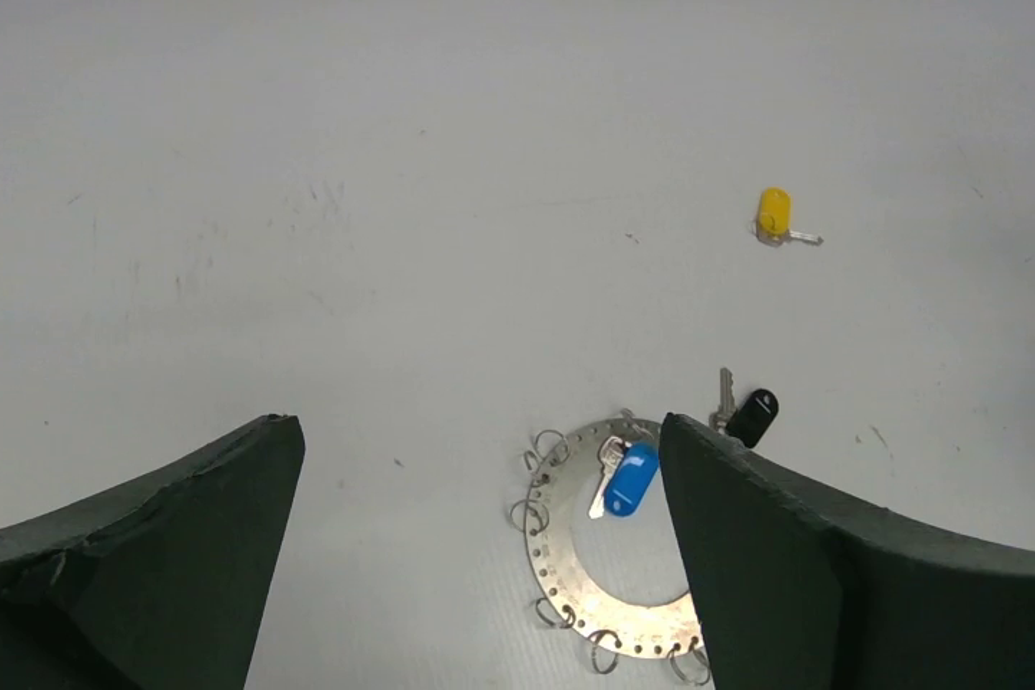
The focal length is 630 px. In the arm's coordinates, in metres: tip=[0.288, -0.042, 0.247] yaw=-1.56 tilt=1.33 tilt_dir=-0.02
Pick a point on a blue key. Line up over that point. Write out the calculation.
Blue key: at (637, 467)
Spot straight below the gripper: (432, 556)
Gap right in the image ~ 0.121 m
Gap up in the image ~ 0.052 m
Image right, in the arm's axes = (cos(yaw), sin(yaw)) = (cos(-1.56), sin(-1.56)) = (0.011, -1.000)
Image up, in the arm's axes = (-sin(yaw), cos(yaw)) = (1.000, 0.011)
Move = gap right * image right + gap up * image up = 0.121 * (0.011, -1.000) + 0.052 * (1.000, 0.011) = (0.053, -0.120) m
Goal = tip + move = (0.288, -0.042) + (0.053, -0.120) = (0.341, -0.162) m
Length of the move = sqrt(0.053**2 + (-0.120)**2) = 0.131 m
Lined up before moving (within 0.02 m)? 0.131 >= 0.02, so no
